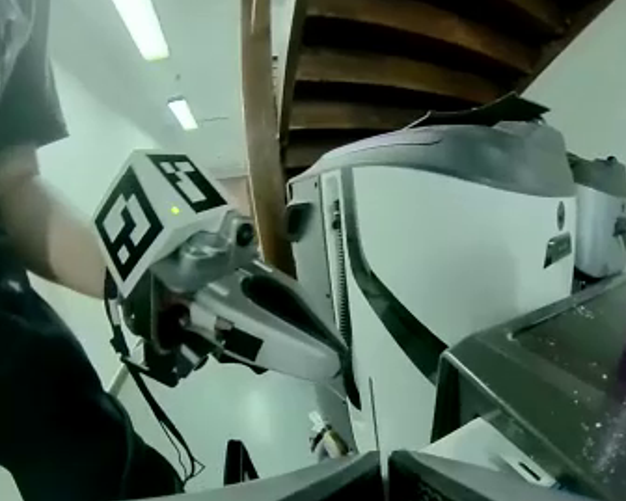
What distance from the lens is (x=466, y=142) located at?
0.369 meters

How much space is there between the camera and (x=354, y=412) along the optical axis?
2.083ft

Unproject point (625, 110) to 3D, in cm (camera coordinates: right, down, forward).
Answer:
(127.1, -73.6, 73.9)

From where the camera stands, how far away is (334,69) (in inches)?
46.71

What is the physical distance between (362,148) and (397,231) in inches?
7.36

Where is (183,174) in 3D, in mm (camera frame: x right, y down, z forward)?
(-91, -55, 203)

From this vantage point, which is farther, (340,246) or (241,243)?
(340,246)

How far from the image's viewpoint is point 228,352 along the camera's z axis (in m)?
0.184

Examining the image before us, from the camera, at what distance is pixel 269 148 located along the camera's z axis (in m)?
1.407

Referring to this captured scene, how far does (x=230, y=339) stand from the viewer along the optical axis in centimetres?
18.2

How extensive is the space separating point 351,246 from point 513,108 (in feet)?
1.338

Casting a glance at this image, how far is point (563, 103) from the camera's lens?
40.36 inches

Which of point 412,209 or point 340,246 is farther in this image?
point 340,246

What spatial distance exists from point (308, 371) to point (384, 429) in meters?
0.497

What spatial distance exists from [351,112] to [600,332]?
153.4 centimetres

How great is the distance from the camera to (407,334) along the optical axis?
453mm

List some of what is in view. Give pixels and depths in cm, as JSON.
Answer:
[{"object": "white washing machine", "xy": [436, 259], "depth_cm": 40.4}]

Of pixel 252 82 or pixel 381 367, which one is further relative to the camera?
pixel 252 82
